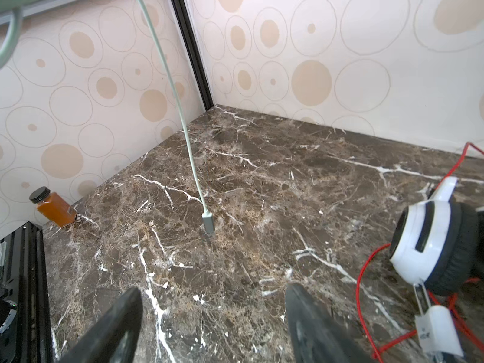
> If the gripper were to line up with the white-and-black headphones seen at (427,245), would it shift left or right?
Right.
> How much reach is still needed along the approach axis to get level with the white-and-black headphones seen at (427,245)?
Around 0.093 metres.
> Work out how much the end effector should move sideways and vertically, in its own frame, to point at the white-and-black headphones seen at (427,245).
Right: 0.220 metres; down: 0.063 metres.
